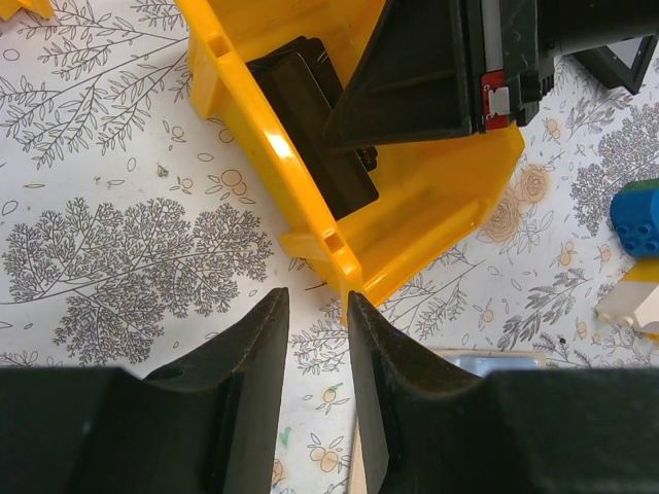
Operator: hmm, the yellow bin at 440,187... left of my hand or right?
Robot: right
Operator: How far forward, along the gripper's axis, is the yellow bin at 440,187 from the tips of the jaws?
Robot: 11.9 cm
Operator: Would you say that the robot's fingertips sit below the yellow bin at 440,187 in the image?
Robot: yes
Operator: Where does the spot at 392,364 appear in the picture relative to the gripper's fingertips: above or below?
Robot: below
